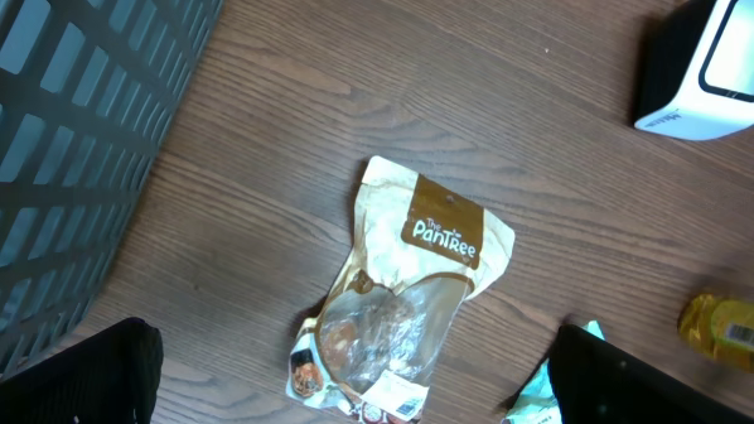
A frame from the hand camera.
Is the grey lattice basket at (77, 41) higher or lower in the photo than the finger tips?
Higher
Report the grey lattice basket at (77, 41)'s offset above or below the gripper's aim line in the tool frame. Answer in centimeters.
5.7 cm up
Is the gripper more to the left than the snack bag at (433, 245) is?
Yep
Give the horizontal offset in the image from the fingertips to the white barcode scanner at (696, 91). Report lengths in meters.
0.300 m right
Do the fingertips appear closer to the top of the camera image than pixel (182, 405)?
Yep
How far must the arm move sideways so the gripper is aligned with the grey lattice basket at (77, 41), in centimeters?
11.0 cm left
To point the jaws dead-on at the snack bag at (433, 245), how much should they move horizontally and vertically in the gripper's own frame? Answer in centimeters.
6.6 cm right / 10.8 cm down
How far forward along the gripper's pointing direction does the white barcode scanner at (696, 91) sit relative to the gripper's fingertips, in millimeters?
288 mm
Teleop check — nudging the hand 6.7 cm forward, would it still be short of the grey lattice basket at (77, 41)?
Yep
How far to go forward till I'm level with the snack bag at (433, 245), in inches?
8.3 in
